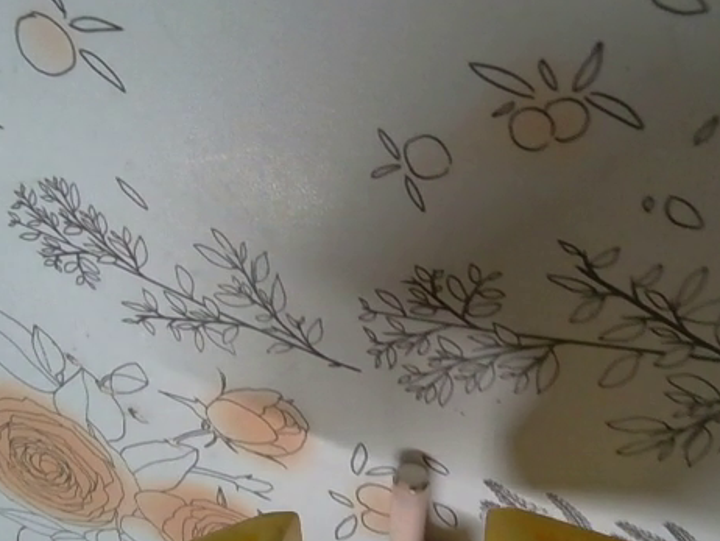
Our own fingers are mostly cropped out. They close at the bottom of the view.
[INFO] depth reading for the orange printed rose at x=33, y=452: 0.130 meters
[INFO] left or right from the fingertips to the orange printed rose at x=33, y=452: left
